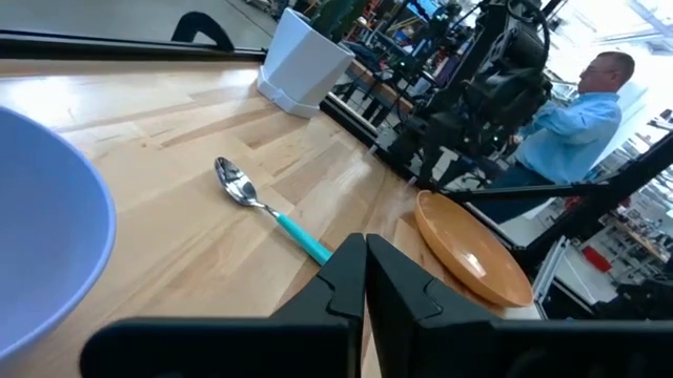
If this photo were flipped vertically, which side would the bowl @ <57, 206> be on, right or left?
left

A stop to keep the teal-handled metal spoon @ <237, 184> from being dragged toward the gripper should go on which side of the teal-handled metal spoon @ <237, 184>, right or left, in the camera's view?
right

